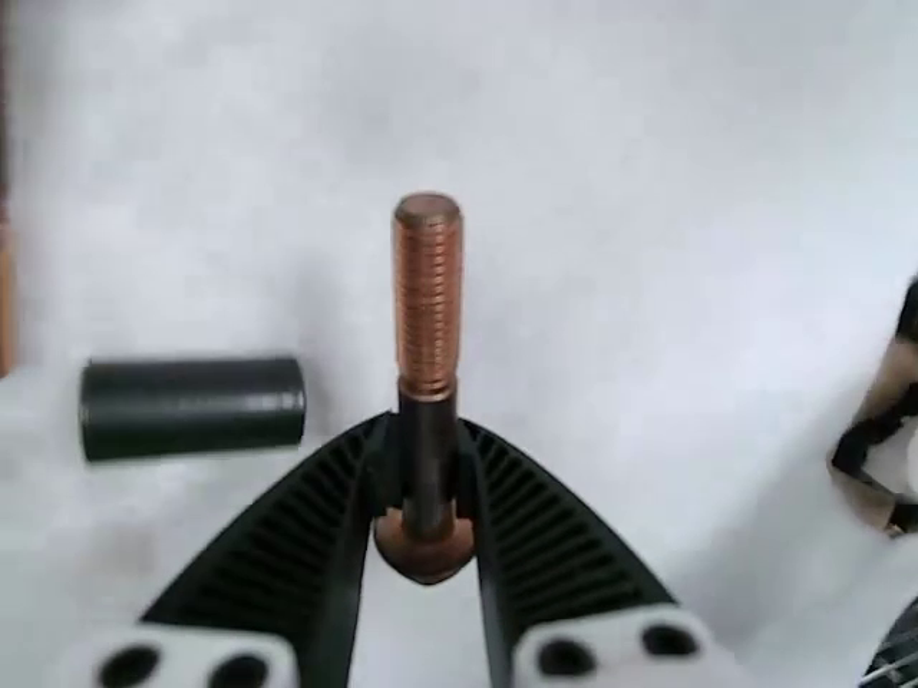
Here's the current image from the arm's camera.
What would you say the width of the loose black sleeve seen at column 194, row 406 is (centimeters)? approximately 1.7 cm
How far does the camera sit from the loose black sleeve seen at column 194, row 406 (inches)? approximately 4.5 in
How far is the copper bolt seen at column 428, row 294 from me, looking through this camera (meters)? approximately 0.098 m
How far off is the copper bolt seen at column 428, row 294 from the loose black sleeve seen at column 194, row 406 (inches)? approximately 1.9 in
